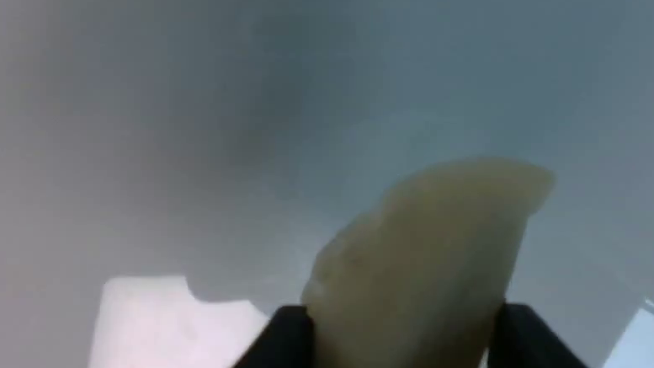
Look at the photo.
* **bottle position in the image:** Bottle not found
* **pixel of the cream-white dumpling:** (426, 257)
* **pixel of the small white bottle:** Not in frame
